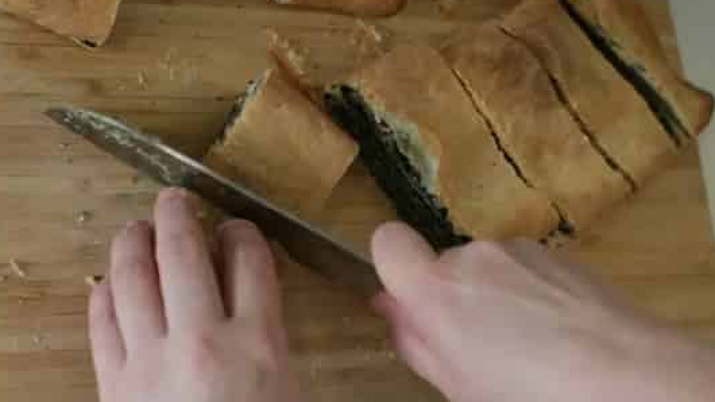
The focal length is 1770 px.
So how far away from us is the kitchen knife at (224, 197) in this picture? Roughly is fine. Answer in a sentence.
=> It's 0.92 m away.
